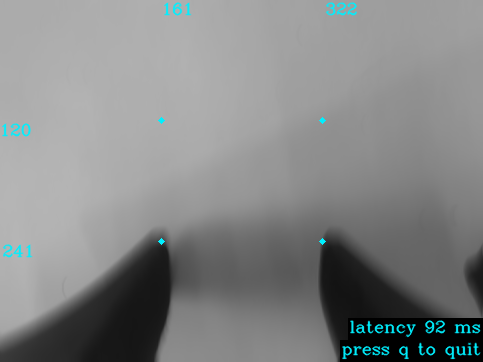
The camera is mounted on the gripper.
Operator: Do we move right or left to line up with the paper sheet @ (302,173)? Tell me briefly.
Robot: Looks like right.
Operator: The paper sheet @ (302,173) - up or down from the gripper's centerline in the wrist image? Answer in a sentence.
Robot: The gripper should go up.
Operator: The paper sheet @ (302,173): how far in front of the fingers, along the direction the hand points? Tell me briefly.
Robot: 1.0 inches.
